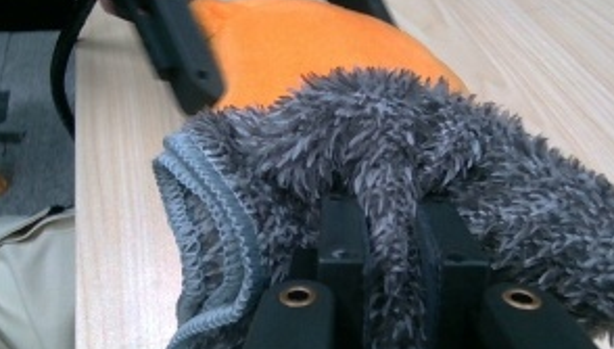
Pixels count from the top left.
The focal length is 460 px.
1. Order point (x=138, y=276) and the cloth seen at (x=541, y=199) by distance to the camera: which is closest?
cloth seen at (x=541, y=199)
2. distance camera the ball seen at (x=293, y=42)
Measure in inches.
6.0
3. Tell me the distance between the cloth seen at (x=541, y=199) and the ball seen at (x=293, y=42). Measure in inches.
3.7
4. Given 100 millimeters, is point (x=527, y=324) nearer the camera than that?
Yep.
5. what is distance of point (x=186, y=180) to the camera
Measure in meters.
0.099
